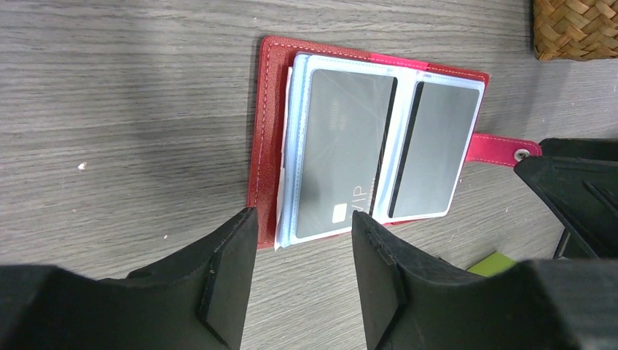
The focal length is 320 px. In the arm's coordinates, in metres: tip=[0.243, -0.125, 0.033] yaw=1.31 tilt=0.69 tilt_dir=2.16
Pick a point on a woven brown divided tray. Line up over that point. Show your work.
Woven brown divided tray: pixel (576, 23)
Spot straight below the gripper: (292, 205)
Offset right in the image ≈ 0.180 m
Offset up in the image ≈ 0.089 m
Image right, in the arm's axes = (cos(yaw), sin(yaw)) = (cos(1.31), sin(1.31)) = (0.258, 0.966)
Image up, in the arm's axes = (-sin(yaw), cos(yaw)) = (-0.966, 0.258)
Move = offset right × image right + offset up × image up = 0.180 × (0.258, 0.966) + 0.089 × (-0.966, 0.258) = (-0.040, 0.197) m
Target = tip + move = (0.243, -0.125) + (-0.040, 0.197) = (0.203, 0.072) m
Distance to move = √((-0.040)² + 0.197²) = 0.201 m
Lined up before the move (within 0.02 m)? 0.201 ≥ 0.02, so no
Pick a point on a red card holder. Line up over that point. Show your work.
Red card holder: pixel (494, 149)
Spot straight below the gripper: (292, 205)
Offset right in the image ≈ 0.158 m
Offset up in the image ≈ 0.008 m
Image right, in the arm's axes = (cos(yaw), sin(yaw)) = (cos(1.31), sin(1.31)) = (0.258, 0.966)
Image up, in the arm's axes = (-sin(yaw), cos(yaw)) = (-0.966, 0.258)
Move = offset right × image right + offset up × image up = 0.158 × (0.258, 0.966) + 0.008 × (-0.966, 0.258) = (0.033, 0.155) m
Target = tip + move = (0.243, -0.125) + (0.033, 0.155) = (0.276, 0.030) m
Distance to move = √(0.033² + 0.155²) = 0.158 m
Lined up before the move (within 0.02 m)? 0.158 ≥ 0.02, so no
